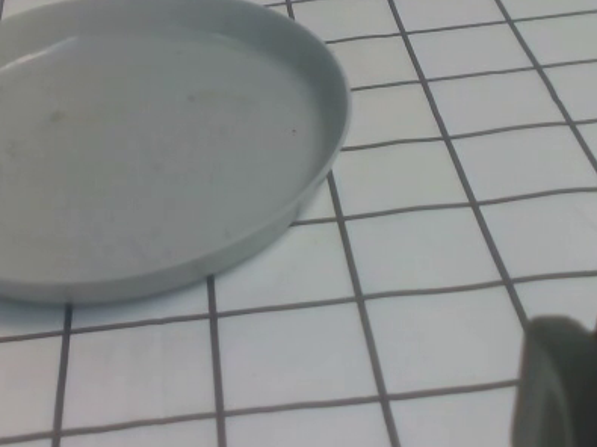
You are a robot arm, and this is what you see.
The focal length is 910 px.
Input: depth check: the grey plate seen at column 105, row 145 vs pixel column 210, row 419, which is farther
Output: The grey plate seen at column 105, row 145, it's more distant.
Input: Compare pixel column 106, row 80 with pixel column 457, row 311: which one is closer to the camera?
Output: Pixel column 457, row 311 is nearer.
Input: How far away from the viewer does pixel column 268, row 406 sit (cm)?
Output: Depth: 27.1 cm.
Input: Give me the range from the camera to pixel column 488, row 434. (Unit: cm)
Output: Depth: 26.2 cm.
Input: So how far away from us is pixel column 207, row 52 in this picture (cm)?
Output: It's about 41.1 cm away.
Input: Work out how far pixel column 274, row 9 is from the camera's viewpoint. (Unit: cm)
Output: 44.9 cm, roughly.
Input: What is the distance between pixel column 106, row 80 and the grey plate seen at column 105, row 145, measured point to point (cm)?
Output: The distance is about 4.7 cm.
